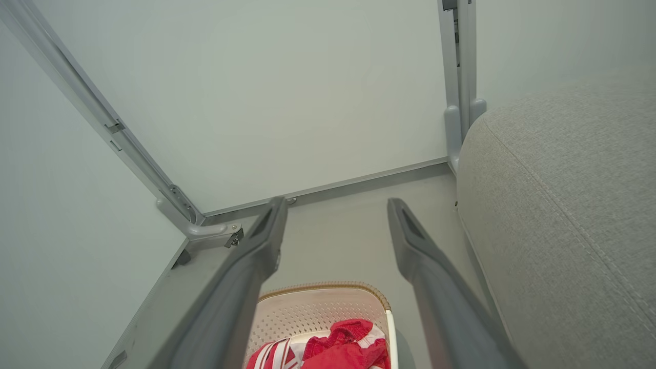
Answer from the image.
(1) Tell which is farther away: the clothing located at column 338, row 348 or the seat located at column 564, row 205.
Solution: The clothing.
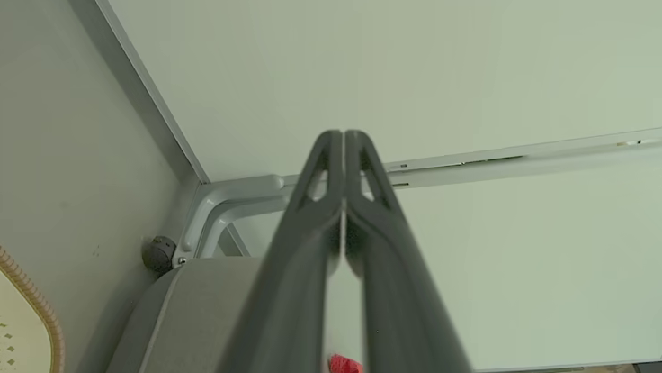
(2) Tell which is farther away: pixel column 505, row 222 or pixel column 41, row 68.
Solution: Pixel column 505, row 222.
